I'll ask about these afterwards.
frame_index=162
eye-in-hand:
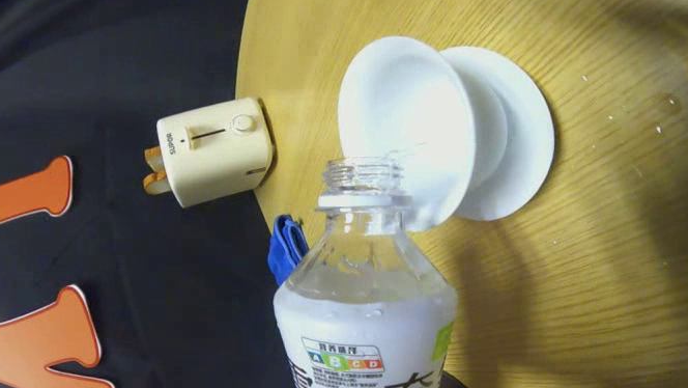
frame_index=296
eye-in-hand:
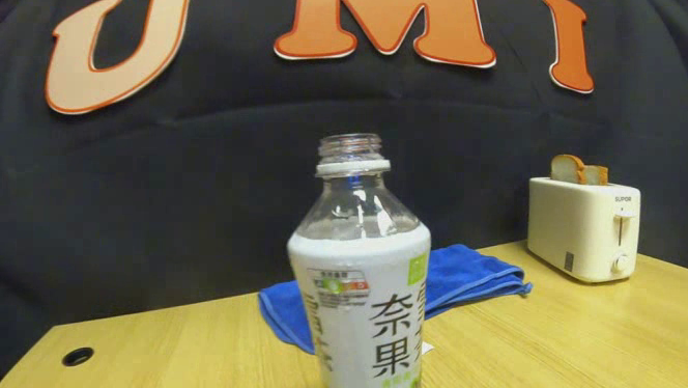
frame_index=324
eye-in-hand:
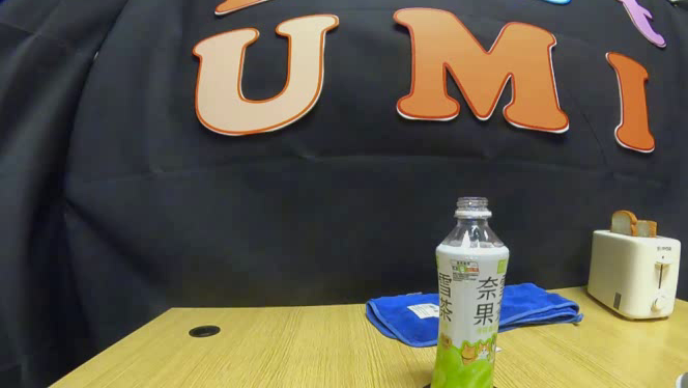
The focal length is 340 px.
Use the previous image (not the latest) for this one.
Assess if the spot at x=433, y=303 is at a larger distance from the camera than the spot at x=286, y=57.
no

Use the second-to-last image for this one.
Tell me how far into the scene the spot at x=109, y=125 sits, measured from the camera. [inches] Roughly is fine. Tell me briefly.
Roughly 15 inches.

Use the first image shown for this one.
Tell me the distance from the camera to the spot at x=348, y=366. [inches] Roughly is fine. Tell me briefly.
Estimated at 3 inches.

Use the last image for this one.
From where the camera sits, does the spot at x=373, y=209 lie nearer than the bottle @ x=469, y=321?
no

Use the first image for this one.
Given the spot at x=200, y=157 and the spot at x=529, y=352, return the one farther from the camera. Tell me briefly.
The spot at x=200, y=157.

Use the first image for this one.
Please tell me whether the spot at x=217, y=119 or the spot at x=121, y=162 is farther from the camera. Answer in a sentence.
The spot at x=121, y=162 is further away.

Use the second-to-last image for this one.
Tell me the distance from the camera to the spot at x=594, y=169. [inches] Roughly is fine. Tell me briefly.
Maybe 17 inches.

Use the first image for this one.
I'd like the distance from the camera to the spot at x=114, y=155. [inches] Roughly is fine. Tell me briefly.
Looks like 22 inches.

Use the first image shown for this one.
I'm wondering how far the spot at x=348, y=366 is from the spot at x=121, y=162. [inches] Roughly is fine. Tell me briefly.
Just about 27 inches.

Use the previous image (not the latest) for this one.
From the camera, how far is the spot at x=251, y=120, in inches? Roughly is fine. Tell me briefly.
Looks like 17 inches.

